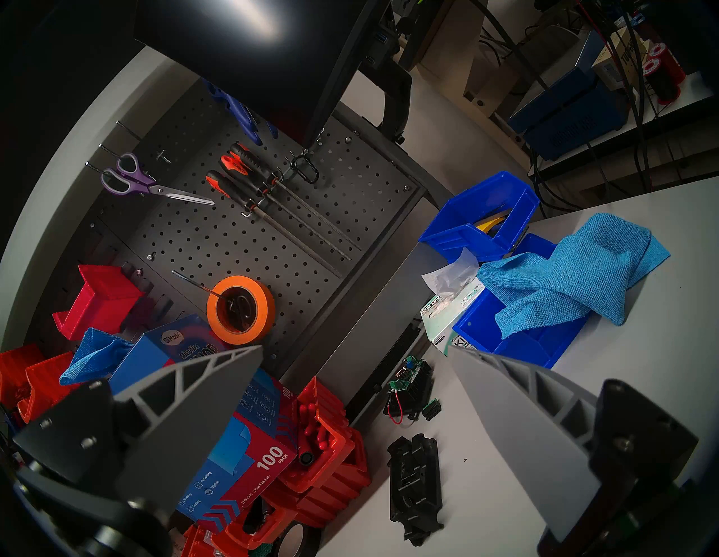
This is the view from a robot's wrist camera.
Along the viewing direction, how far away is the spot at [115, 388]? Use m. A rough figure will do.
0.28 meters

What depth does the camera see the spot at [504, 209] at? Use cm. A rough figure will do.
42 centimeters

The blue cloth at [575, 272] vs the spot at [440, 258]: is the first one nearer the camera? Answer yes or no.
yes

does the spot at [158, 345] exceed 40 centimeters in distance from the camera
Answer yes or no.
no

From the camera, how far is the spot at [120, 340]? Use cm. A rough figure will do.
34 centimeters

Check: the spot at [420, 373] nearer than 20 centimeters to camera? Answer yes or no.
no

